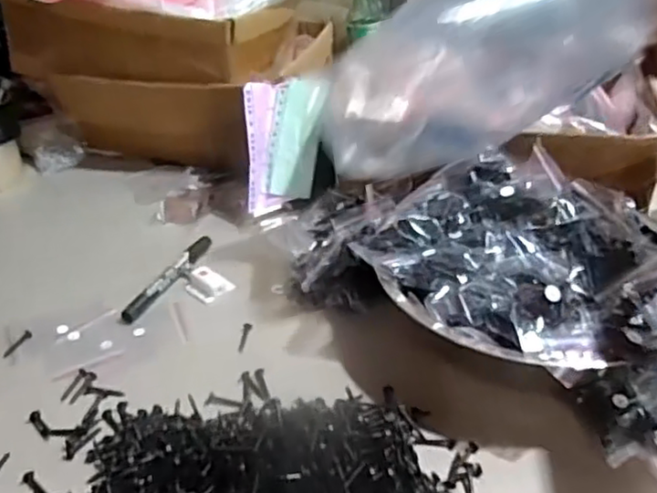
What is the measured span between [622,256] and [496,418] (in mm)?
151

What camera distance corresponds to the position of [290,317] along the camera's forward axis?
0.592 m

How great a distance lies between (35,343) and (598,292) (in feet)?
1.519

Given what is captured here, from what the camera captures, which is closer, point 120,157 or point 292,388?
point 292,388

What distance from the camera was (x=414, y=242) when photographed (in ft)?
1.727

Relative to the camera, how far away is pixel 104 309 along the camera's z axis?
0.609m

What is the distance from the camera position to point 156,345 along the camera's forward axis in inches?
22.14

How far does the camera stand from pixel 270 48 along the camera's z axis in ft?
2.744

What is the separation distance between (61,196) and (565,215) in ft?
1.999

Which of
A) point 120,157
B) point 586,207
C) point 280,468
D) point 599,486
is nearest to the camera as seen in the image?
point 280,468

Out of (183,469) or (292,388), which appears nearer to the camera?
(183,469)

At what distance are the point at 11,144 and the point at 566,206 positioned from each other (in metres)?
0.685

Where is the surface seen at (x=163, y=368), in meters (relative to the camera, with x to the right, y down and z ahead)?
(-0.135, 0.100, 0.539)

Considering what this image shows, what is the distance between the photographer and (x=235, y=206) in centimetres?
74.6

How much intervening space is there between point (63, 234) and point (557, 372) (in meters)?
0.559

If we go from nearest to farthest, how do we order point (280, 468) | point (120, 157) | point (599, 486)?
1. point (280, 468)
2. point (599, 486)
3. point (120, 157)

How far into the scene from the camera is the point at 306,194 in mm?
728

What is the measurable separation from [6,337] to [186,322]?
16.2 cm

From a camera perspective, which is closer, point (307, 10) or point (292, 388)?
point (292, 388)

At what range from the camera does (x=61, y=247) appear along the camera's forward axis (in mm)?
721

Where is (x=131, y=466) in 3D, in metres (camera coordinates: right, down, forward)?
(-0.129, 0.144, 0.431)

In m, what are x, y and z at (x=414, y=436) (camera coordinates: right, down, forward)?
(0.062, 0.136, 0.471)

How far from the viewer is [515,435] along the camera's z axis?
48.8cm
